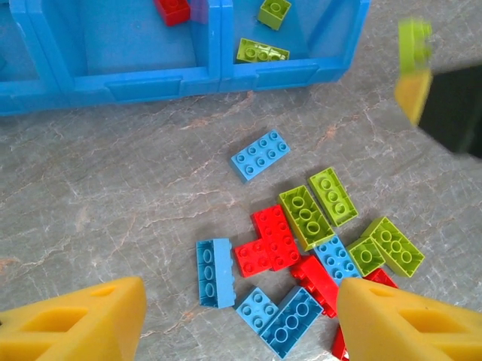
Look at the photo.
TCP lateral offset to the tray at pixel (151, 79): Left by 0.090 m
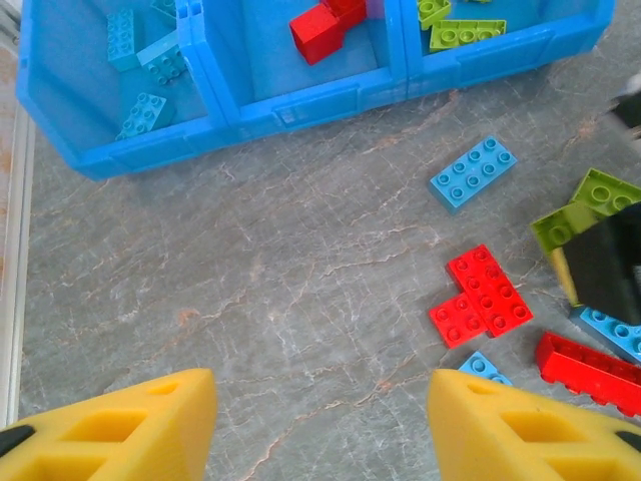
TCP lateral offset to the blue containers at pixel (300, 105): Left by 0.018 m
